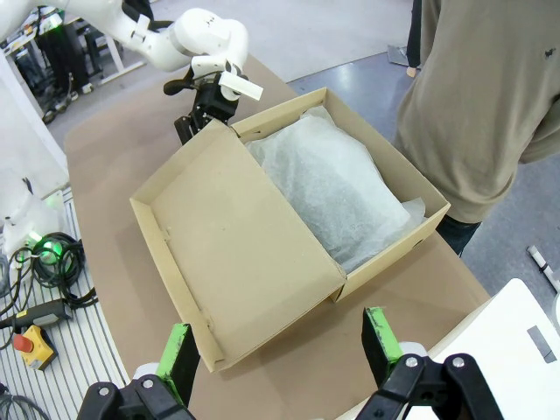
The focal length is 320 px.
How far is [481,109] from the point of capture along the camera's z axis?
369 millimetres

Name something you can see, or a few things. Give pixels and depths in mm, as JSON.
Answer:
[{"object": "open box", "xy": [350, 187], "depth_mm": 491}]

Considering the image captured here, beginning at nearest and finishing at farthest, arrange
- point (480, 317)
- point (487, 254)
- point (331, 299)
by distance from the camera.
point (480, 317), point (331, 299), point (487, 254)

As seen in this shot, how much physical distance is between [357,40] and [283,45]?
1.852 feet

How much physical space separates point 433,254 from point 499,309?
0.166 meters

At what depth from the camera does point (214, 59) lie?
478mm

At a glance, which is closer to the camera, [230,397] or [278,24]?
[230,397]

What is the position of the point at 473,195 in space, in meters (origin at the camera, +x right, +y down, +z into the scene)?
(0.341, -0.042, 0.475)

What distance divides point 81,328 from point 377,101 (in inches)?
73.67

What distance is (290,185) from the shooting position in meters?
0.512

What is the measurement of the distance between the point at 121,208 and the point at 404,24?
260.3 centimetres

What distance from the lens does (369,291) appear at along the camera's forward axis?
47.2 cm

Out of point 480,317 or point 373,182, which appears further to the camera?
point 373,182

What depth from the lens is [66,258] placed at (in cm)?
63.5

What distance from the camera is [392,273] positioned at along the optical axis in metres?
0.481

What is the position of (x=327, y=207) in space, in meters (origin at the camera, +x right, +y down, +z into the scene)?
(0.080, -0.018, 0.483)

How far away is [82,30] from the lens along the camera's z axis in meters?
1.995

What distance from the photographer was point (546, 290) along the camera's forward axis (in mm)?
1015
